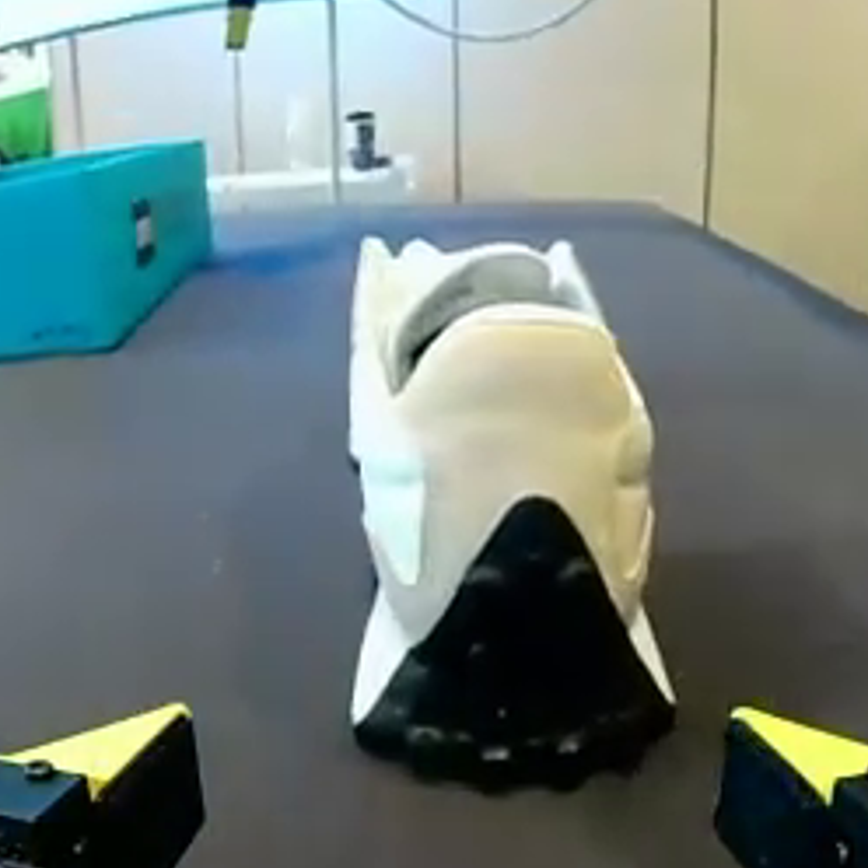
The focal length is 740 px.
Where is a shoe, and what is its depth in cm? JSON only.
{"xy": [498, 425], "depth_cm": 15.8}
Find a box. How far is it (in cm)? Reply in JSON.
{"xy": [33, 257], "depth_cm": 47.3}
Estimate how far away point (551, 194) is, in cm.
228.5
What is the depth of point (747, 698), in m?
0.21
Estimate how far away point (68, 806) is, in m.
0.07
